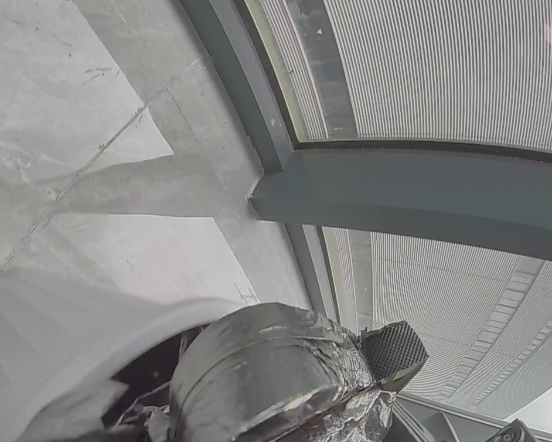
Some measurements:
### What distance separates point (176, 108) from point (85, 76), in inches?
5.8

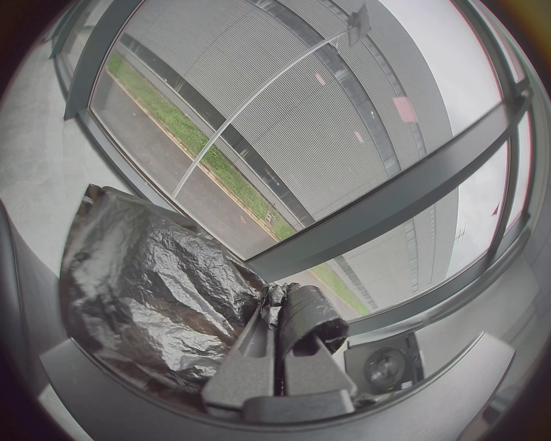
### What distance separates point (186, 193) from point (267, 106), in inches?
22.0

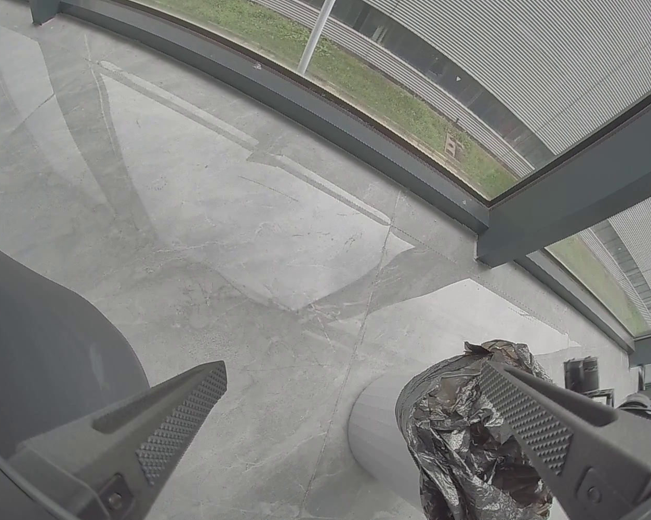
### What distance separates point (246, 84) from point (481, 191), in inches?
25.5

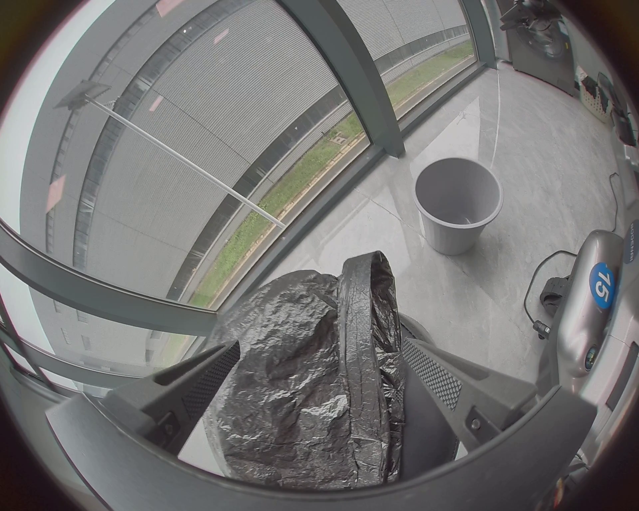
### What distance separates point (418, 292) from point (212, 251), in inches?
35.3

